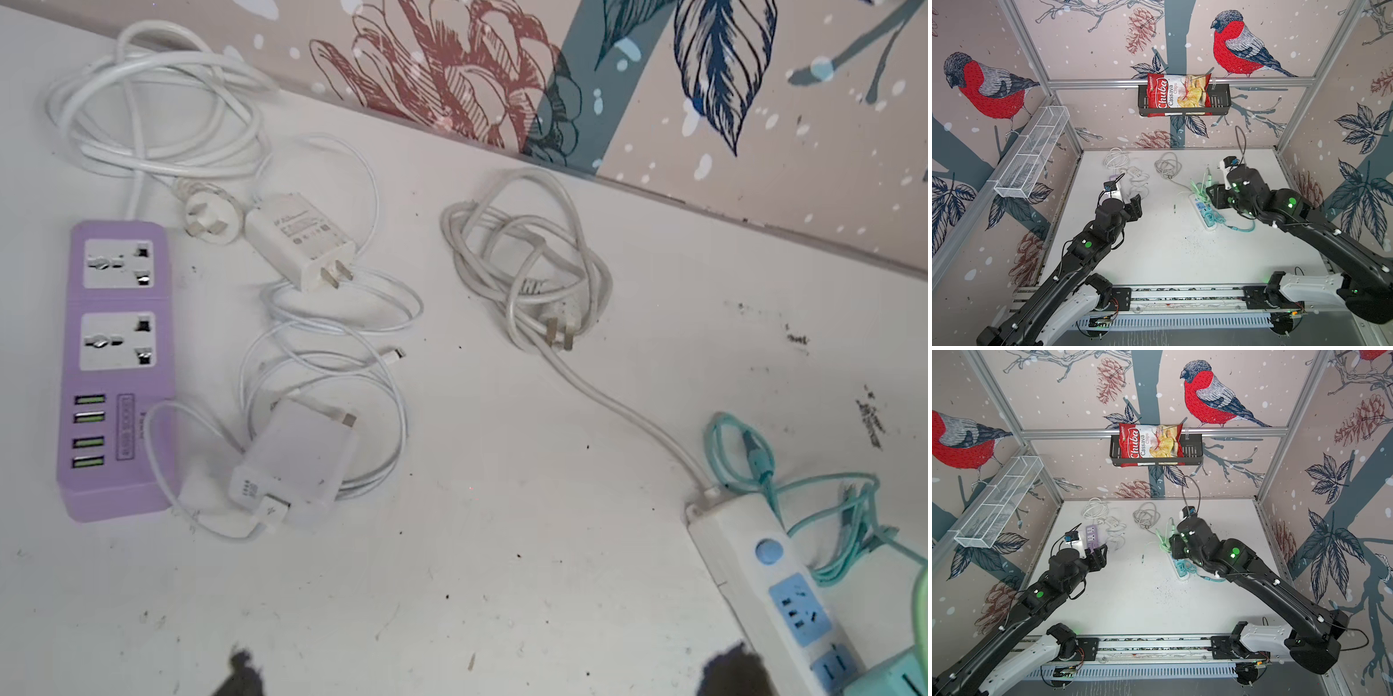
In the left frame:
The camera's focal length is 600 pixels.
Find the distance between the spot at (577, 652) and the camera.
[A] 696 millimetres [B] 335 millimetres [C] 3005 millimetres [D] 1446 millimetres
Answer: B
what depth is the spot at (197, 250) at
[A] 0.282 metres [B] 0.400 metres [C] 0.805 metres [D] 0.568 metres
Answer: B
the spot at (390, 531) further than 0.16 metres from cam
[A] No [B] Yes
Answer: B
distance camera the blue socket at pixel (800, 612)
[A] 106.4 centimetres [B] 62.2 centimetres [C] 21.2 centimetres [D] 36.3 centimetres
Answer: D
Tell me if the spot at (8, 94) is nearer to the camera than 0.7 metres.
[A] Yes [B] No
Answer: A
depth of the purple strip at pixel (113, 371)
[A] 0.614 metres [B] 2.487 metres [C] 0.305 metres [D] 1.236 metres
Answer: C
